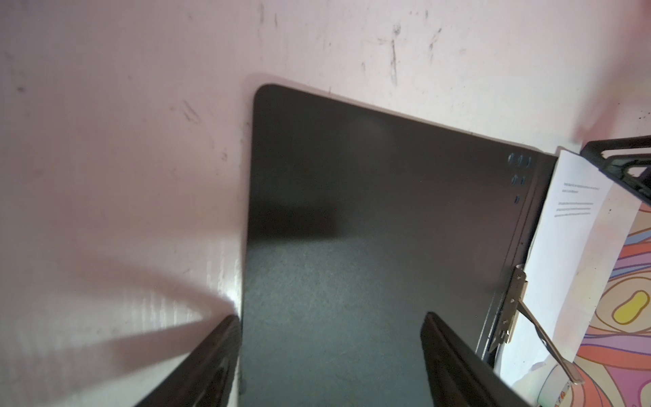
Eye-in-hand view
Tell me how far into the scene the spot at pixel (573, 189) sits, measured from the camera. [metres] Number only.
0.262
What distance separates the spot at pixel (171, 193) from the camera? [metres] Number only.
0.074
Say the depth of the spot at pixel (394, 341). [metres] Number only.
0.155
I'm checking: the spot at pixel (341, 180) further than 0.2m from the camera? True or false?
False.
